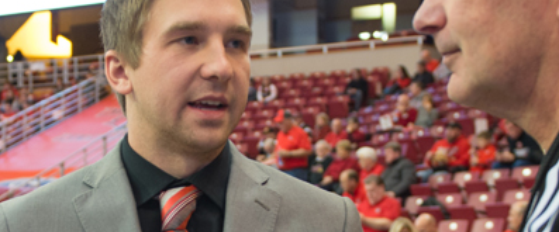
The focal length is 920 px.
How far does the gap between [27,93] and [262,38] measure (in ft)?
18.1

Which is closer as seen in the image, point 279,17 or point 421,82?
point 421,82

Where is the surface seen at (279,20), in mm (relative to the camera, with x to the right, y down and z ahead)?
(-7, -2159, 21023)

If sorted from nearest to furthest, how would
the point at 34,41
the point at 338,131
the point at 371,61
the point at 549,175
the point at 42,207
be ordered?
the point at 549,175, the point at 42,207, the point at 338,131, the point at 371,61, the point at 34,41

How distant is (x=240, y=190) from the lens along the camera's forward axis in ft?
4.87

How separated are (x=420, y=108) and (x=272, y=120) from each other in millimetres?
3757

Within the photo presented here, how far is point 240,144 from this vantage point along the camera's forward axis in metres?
14.0

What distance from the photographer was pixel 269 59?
19.7 meters

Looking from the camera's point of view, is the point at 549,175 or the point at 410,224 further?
the point at 410,224

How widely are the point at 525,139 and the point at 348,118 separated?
179 inches

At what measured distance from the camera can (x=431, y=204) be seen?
8.70m

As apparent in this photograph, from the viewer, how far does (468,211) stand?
26.9ft

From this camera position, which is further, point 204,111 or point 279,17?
point 279,17

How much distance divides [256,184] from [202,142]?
0.42ft

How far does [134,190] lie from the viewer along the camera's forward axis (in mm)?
1495

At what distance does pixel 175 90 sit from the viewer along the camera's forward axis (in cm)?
144

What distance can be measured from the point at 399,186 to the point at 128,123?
796 cm

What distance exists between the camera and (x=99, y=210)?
1.42 metres

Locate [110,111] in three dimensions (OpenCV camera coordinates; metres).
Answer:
(-3.41, -0.08, 18.56)

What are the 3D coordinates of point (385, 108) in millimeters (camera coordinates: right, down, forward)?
(1573, -100, 13859)

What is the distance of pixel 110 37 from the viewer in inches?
61.9

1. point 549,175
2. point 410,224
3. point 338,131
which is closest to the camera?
point 549,175

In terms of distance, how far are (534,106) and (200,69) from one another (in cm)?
65
